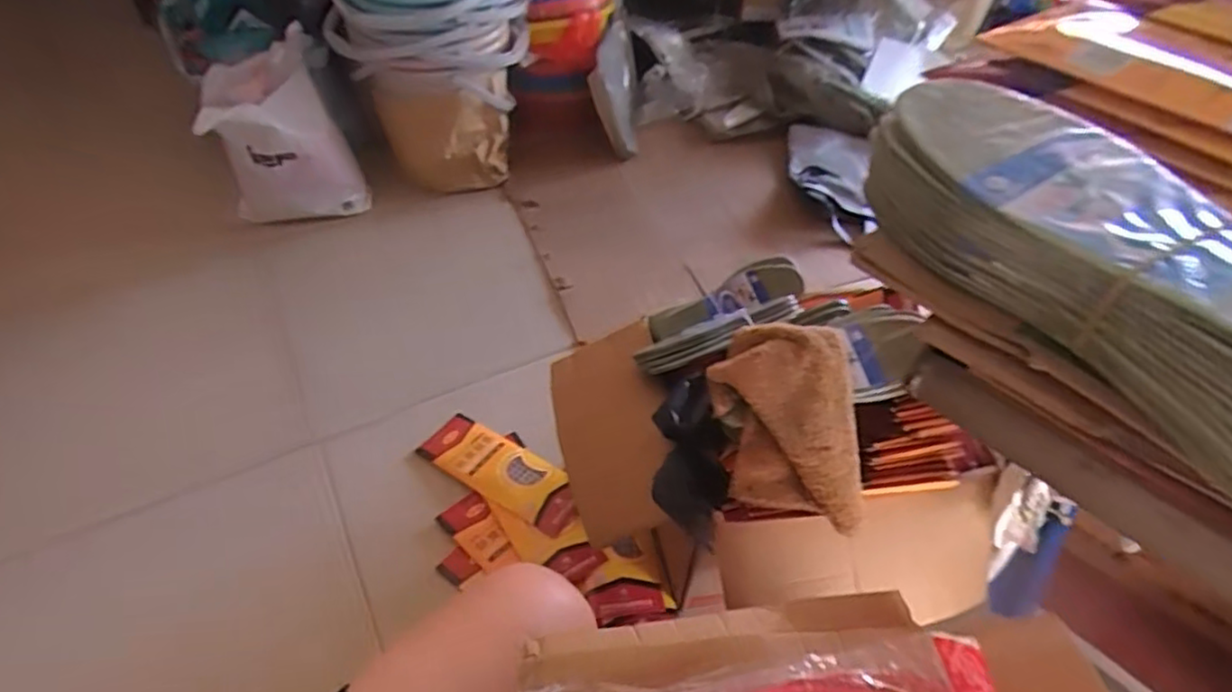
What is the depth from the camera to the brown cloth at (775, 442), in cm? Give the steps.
Edges: (822, 326), (844, 535)
Physical span across the line of sight ≈ 21.4 cm
Span in pixels = sqrt((844 - 822)^2 + (535 - 326)^2) = 210 px
Focal length ≈ 660 px
Depth = focal length * physical span / span in pixels = 660 * 21.4 / 210 = 67.3 cm
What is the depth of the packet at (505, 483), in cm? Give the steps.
Edges: (436, 430), (576, 517)
Physical span across the line of sight ≈ 26.6 cm
Span in pixels = sqrt((576 - 436)^2 + (517 - 430)^2) = 165 px
Depth = focal length * physical span / span in pixels = 660 * 26.6 / 165 = 106.4 cm
